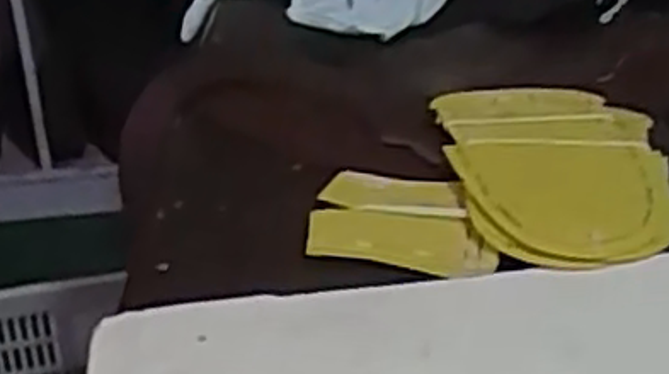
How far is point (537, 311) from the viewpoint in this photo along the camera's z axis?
44.3cm

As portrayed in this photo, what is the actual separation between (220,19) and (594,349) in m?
0.550

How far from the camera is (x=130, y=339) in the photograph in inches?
17.60

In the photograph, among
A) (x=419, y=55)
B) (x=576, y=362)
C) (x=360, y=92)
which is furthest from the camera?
(x=419, y=55)

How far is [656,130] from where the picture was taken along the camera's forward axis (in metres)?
0.605

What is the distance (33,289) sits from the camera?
1.358m

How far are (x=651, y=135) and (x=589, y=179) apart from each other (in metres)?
0.093

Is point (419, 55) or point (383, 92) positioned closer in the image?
point (383, 92)

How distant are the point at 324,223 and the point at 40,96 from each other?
1.799m

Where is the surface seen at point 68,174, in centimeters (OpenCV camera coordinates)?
(-51.5, -2.5, 217.4)

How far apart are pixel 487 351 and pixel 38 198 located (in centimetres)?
188.6

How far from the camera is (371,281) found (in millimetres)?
474

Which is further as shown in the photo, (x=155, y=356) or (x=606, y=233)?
(x=606, y=233)

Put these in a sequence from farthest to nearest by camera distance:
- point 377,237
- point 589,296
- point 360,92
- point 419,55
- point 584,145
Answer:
point 419,55 → point 360,92 → point 584,145 → point 377,237 → point 589,296

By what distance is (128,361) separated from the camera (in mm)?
437

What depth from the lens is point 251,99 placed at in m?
0.669

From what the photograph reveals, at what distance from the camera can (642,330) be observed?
428mm

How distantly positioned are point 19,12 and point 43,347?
88.8cm

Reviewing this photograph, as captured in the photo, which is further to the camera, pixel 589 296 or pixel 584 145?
pixel 584 145

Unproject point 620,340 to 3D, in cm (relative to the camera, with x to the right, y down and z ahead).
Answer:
(10.7, 5.7, 41.9)

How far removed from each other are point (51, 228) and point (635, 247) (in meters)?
1.819

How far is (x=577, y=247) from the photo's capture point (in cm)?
47.2

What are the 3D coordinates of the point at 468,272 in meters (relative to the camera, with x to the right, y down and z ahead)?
(0.058, 0.037, 0.481)
